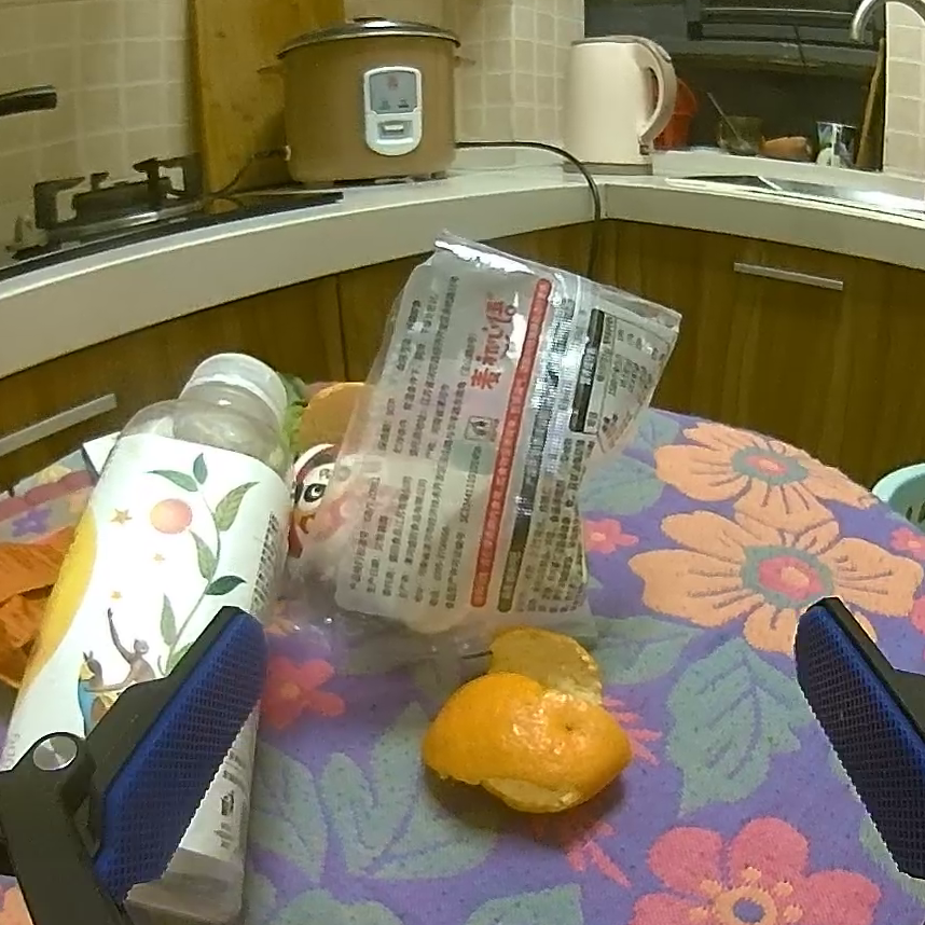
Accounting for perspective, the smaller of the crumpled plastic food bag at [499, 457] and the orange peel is the orange peel.
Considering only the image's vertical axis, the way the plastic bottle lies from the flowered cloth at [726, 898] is up.
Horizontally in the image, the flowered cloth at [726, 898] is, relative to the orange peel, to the right.
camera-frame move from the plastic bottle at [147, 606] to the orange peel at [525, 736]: 90 mm right, 39 mm down and 27 mm forward
